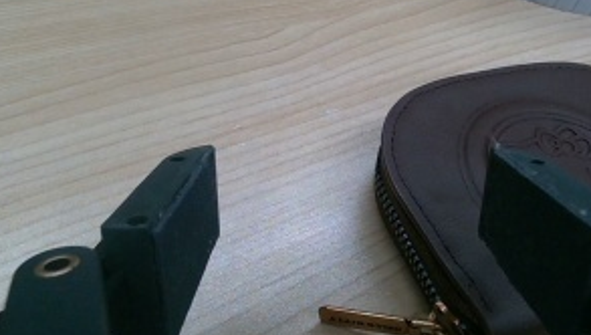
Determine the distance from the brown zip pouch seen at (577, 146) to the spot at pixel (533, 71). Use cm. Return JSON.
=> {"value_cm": 3.5}
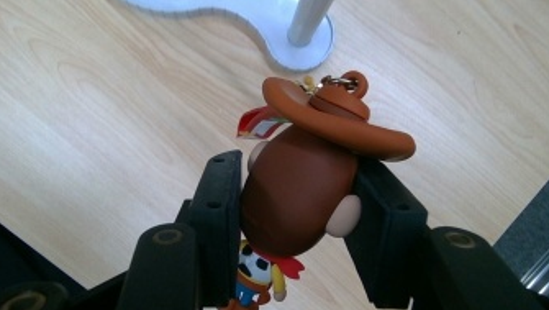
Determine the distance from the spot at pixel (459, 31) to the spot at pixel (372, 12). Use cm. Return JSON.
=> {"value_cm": 8.1}
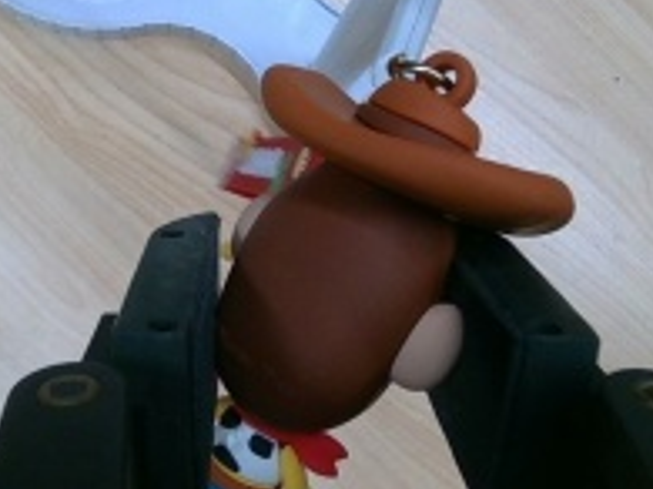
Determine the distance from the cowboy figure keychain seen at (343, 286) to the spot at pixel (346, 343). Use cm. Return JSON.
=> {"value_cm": 0.7}
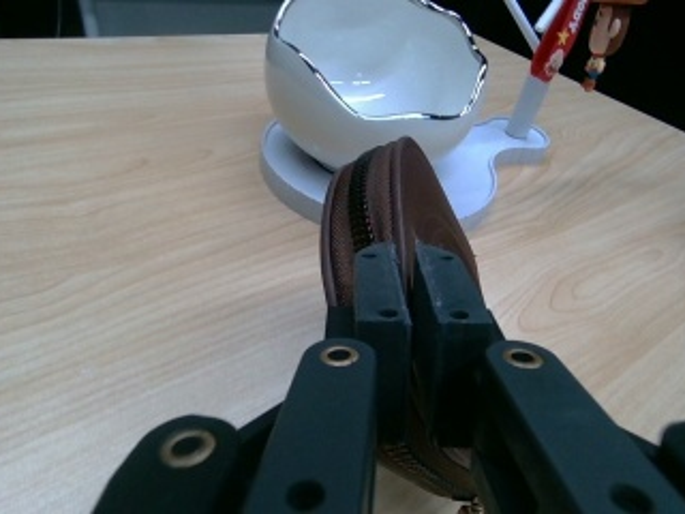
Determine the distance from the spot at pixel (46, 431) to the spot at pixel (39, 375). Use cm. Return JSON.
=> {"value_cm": 2.5}
